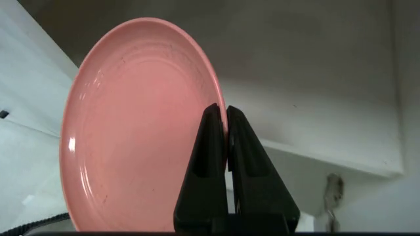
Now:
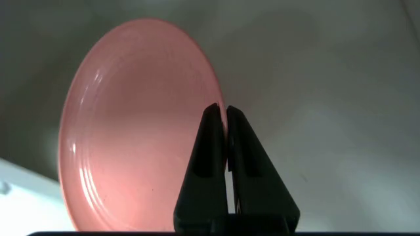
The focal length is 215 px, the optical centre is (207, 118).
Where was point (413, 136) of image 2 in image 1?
[377, 89]
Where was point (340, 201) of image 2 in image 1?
[321, 123]
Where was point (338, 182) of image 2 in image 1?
[322, 112]
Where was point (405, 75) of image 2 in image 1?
[381, 50]
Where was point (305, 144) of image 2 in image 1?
[304, 86]
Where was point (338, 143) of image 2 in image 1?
[327, 88]
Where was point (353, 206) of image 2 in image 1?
[329, 126]
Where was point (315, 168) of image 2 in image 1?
[308, 102]
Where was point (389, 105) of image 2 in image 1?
[366, 68]
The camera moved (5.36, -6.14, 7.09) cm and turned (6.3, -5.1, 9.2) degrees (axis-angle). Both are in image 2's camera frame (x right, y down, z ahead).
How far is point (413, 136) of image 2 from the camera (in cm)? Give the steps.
Match in image 1: (377, 89)
Lens distortion: small
Corrected for the turn = (377, 89) rotated by (-6.3, 5.1, -9.2) degrees = (402, 81)
Shift in y = 81 - 136 = -55 px
Pixels from centre = 81 - 118 = -37 px
Depth = (focal length × move down - pixels from centre × move ahead) / shift = (215 × (-6.14) - (-37) × 7.09) / (-55) = (-1320.1 - (-262.33)) / (-55) = -1057.77 / (-55) = 19.2 cm
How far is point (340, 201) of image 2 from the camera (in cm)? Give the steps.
Match in image 1: (321, 123)
Lens distortion: small
Corrected for the turn = (321, 123) rotated by (-6.3, 5.1, -9.2) degrees = (349, 127)
Shift in y = 127 - 201 = -74 px
Pixels from centre = 127 - 118 = 9 px
Depth = (focal length × move down - pixels from centre × move ahead) / shift = (215 × (-6.14) - 9 × 7.09) / (-74) = (-1320.1 - 63.81) / (-74) = -1383.91 / (-74) = 18.7 cm
